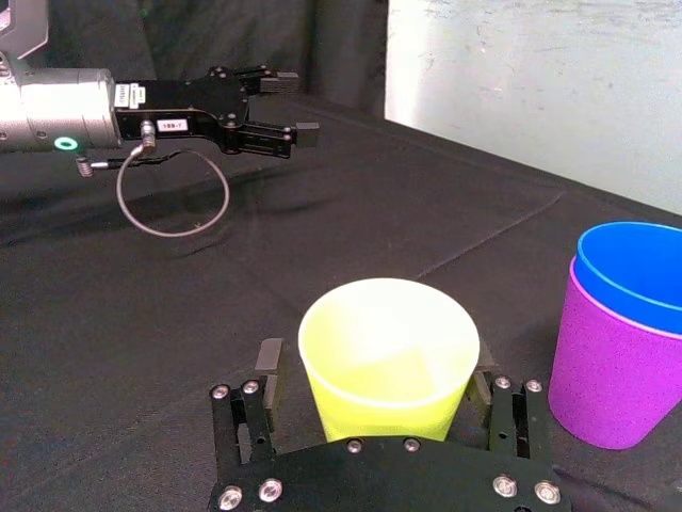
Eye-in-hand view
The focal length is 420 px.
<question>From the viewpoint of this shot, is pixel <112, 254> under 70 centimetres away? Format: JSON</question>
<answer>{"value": true}</answer>
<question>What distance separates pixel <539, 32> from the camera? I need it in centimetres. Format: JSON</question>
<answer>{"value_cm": 67.6}</answer>
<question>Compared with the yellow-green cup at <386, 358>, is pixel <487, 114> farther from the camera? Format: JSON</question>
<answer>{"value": true}</answer>
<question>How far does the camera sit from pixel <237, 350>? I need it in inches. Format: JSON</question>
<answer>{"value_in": 10.1}</answer>
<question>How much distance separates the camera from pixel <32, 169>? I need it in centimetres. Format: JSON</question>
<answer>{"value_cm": 51.1}</answer>
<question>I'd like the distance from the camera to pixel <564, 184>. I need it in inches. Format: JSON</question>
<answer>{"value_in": 17.3}</answer>
